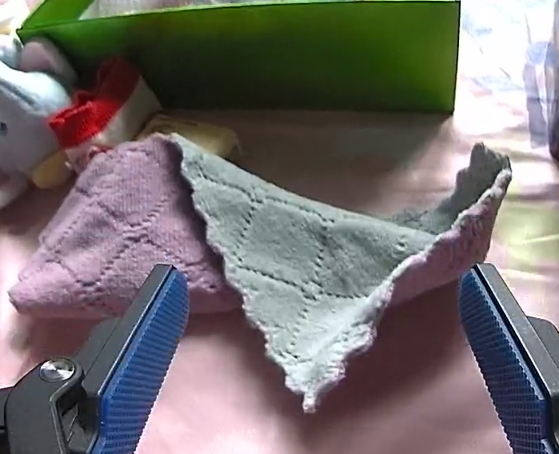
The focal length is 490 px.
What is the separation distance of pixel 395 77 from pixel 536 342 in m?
0.19

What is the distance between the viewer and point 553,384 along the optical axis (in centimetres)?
7.2

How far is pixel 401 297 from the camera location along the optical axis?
0.546 feet

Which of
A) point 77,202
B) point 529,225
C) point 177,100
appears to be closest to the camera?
point 529,225

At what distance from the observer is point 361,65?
0.24 meters

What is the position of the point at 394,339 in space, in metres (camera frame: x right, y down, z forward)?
(0.044, 0.045, 0.186)

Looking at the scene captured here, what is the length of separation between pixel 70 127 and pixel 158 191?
0.07 meters

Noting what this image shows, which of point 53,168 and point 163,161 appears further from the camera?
point 53,168

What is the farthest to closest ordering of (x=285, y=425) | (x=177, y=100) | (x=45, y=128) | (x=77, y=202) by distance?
(x=177, y=100) > (x=45, y=128) > (x=77, y=202) > (x=285, y=425)

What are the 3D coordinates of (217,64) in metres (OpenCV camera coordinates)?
(-0.036, -0.089, 0.261)

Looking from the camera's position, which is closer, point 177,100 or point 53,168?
point 53,168

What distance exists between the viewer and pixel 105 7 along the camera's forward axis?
0.29 meters

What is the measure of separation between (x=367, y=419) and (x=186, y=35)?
0.21 metres

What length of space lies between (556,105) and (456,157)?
6.1cm

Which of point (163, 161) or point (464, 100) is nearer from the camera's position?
point (163, 161)

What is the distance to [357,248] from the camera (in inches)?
7.72

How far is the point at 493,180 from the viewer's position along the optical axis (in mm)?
181

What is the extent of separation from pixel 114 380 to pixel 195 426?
11.0cm

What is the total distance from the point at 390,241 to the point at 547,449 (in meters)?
0.13

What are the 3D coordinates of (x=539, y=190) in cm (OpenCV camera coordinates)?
(12.3, -1.4, 21.1)

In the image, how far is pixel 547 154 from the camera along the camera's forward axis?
0.23 metres

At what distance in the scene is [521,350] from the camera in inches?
3.26

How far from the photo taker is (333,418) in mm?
172
